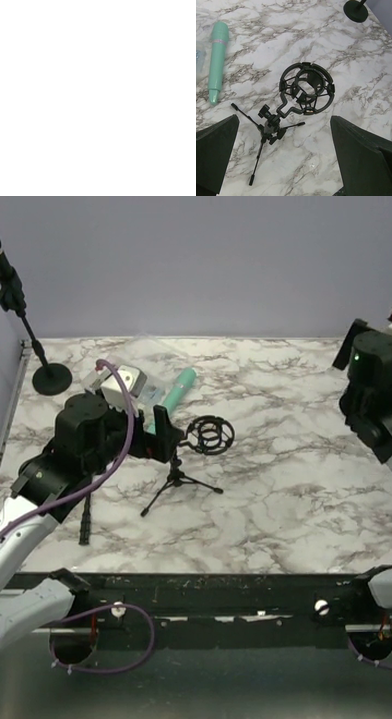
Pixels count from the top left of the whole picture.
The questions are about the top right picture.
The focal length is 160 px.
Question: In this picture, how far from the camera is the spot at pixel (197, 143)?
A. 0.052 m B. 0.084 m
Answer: B

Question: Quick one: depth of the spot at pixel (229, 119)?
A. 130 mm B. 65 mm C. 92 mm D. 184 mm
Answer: A

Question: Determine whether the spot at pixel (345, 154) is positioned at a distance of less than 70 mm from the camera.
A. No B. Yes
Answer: A

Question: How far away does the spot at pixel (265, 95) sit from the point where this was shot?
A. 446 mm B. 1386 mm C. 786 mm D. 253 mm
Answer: A

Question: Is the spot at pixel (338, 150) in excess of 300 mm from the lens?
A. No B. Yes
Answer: A

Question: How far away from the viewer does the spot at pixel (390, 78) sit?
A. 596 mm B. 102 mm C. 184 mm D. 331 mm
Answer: A

